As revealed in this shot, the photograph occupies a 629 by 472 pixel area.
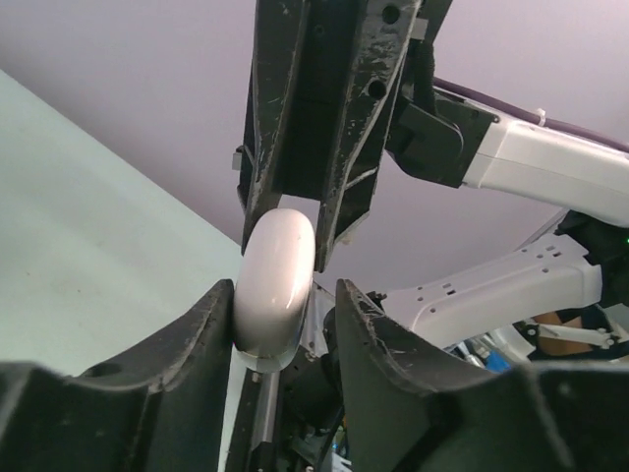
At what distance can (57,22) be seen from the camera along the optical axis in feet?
1.929

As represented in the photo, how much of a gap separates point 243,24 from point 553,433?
0.661 metres

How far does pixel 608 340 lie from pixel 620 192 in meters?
1.034

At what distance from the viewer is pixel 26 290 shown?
343 mm

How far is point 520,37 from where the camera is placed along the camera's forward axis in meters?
0.585

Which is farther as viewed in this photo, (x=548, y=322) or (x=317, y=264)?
(x=548, y=322)

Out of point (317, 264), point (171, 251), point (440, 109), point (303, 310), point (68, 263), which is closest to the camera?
point (303, 310)

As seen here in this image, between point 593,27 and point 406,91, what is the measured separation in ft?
1.540

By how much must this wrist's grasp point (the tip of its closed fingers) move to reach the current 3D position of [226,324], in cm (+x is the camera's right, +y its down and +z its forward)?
(-1.5, 0.7, -3.2)

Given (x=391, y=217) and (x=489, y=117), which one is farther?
(x=391, y=217)

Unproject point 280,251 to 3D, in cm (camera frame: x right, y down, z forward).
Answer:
(-1.1, 0.5, 13.0)

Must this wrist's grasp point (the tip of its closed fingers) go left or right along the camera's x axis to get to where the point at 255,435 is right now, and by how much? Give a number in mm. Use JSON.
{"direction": "left", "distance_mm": 49}

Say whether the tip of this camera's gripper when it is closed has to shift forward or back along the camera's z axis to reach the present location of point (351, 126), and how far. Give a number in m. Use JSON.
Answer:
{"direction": "forward", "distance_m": 0.024}

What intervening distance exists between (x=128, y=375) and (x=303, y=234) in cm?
7.7

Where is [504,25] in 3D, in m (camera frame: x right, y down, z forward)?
(0.255, -0.284, 0.579)

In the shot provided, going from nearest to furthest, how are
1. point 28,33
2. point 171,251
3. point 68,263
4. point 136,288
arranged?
point 68,263, point 136,288, point 171,251, point 28,33

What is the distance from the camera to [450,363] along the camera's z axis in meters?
0.079

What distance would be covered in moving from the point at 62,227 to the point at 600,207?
502mm

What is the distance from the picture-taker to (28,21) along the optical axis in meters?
0.586

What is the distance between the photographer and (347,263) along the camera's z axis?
29.51 inches

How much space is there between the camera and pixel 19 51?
0.601m

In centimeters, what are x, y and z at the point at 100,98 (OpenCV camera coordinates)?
(-32.9, -21.1, 63.0)

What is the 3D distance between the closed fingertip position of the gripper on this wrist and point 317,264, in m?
0.015

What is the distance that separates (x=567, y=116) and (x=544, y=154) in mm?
383

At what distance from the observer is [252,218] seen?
15.6cm

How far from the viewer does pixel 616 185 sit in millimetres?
343
